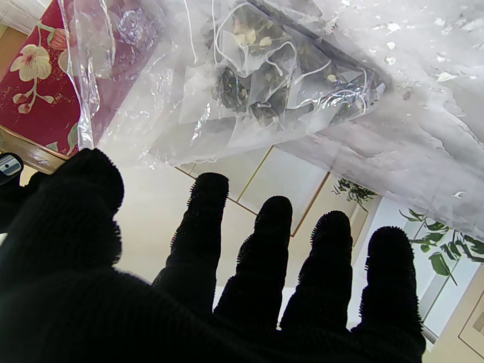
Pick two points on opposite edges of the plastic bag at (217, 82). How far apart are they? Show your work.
Actual size ~ 21.0 cm
Endpoints: (74, 82), (382, 82)
Size in pixels = 382 - 74 = 308 px
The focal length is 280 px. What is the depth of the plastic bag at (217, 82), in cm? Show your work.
Distance from the camera = focal length * actual size / size in pixels = 280 * 21.0 / 308 = 19.1 cm
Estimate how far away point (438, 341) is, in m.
0.441
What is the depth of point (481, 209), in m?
0.315
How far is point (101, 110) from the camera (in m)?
0.178
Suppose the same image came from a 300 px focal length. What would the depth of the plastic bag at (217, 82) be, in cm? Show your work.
Distance from the camera = focal length * actual size / size in pixels = 300 * 21.0 / 308 = 20.5 cm
